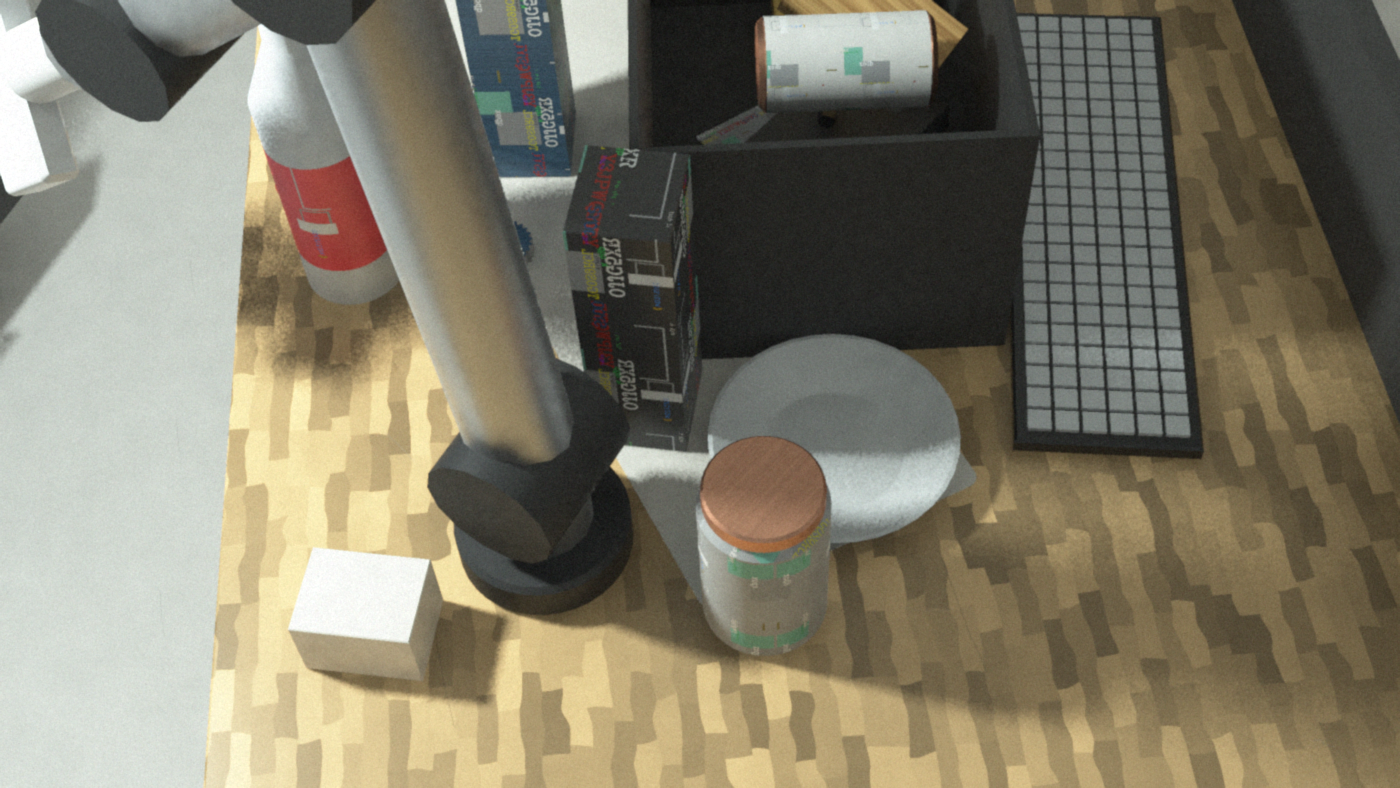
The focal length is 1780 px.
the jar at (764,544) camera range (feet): 3
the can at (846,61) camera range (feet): 4
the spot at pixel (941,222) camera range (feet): 4
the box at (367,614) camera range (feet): 4
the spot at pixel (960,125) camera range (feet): 5
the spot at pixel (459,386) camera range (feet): 3
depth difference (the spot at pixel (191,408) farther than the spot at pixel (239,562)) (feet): 3
